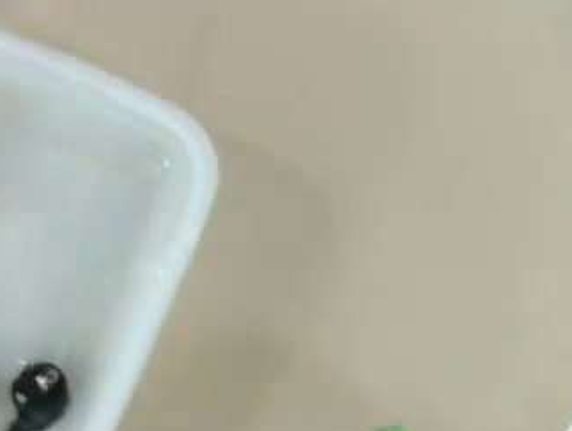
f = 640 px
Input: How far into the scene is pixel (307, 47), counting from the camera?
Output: 41 cm
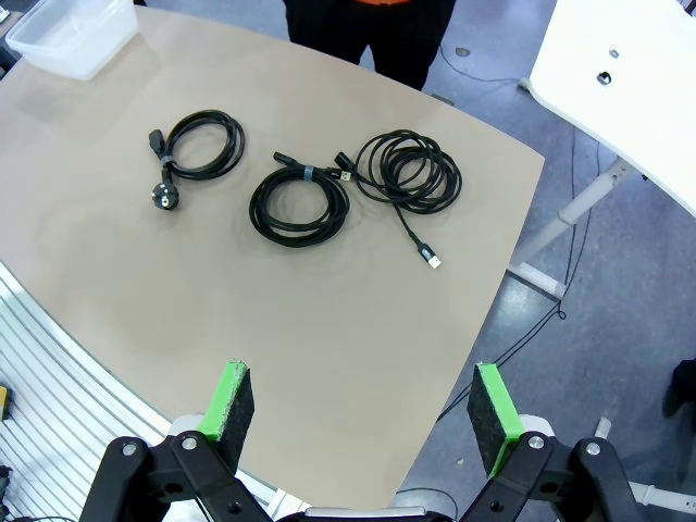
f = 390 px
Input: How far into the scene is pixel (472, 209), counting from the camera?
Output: 53 cm
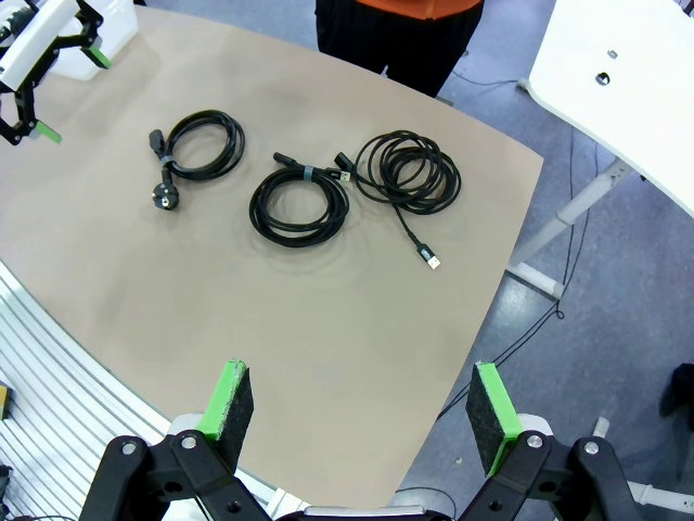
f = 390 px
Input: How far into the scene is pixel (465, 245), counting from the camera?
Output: 51 cm
